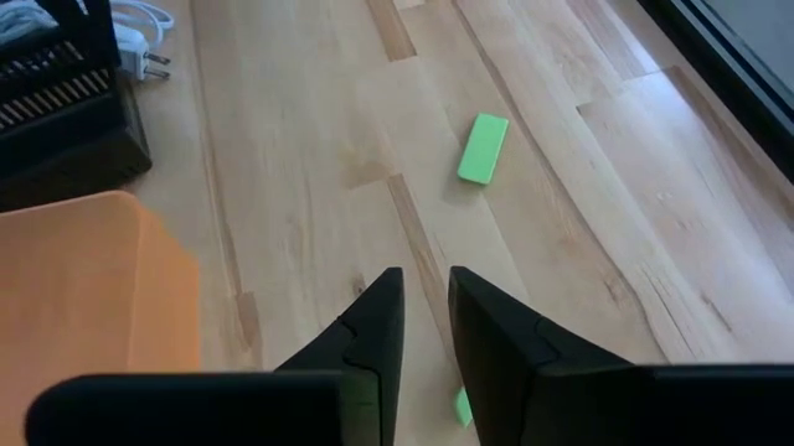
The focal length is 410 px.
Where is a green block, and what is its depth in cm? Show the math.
Position in the image: (489, 130)
Endpoints: (467, 143), (499, 153)
Size in the image = sqrt((499 - 467)^2 + (153 - 143)^2) = 34 px
Real size ≈ 2.1 cm
Distance = focal length * real size / size in the image = 410 * 2.1 / 34 = 25.3 cm
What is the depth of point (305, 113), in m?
0.294
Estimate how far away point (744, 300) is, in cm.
22.5
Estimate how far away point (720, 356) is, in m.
0.214
